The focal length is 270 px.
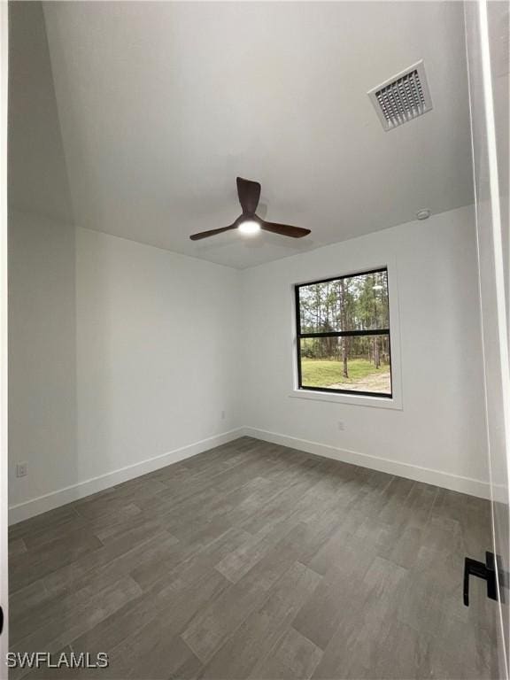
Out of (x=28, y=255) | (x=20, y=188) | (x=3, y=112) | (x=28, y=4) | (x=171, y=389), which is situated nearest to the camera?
(x=3, y=112)

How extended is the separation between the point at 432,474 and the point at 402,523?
808 millimetres

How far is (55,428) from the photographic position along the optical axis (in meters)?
2.54

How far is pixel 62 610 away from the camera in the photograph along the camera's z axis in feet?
4.97

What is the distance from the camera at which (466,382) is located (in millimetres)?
2547

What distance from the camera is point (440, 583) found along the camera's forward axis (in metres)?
1.63

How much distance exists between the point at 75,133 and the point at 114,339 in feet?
6.26

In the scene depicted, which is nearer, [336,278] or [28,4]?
[28,4]

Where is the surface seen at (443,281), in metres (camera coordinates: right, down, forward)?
(1.83, -0.57, 2.66)

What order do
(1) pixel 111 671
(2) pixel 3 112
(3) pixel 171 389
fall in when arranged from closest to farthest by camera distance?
(2) pixel 3 112 → (1) pixel 111 671 → (3) pixel 171 389

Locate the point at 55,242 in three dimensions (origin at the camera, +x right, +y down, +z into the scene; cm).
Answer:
(-190, -93, 260)

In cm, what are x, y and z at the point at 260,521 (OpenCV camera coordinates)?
(5, 148, 223)

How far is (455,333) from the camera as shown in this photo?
261 centimetres

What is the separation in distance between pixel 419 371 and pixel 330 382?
3.57 ft

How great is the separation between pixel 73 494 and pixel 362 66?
12.3ft

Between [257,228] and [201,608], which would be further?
[257,228]

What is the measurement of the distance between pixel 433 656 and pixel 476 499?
1.65 m

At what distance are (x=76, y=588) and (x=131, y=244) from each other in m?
3.01

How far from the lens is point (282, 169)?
193 cm

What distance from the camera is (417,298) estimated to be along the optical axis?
281cm

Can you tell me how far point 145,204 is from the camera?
2.38 metres

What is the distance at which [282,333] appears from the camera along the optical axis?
3.96 meters

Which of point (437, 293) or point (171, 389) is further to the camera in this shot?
point (171, 389)
